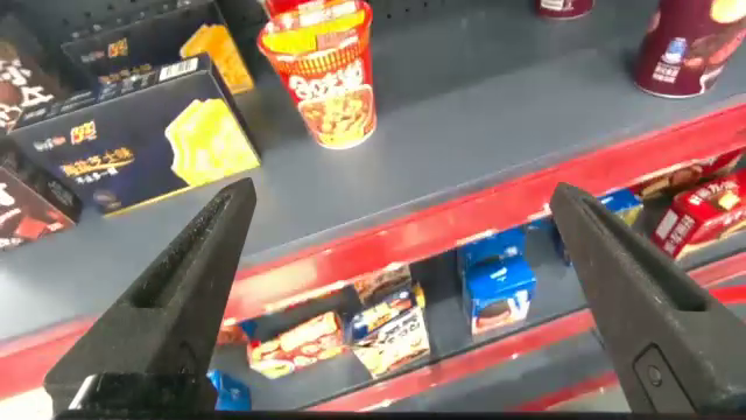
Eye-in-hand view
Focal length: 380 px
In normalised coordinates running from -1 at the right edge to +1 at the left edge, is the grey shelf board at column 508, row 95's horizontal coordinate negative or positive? negative
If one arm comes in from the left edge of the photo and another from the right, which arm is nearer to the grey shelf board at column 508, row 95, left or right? right
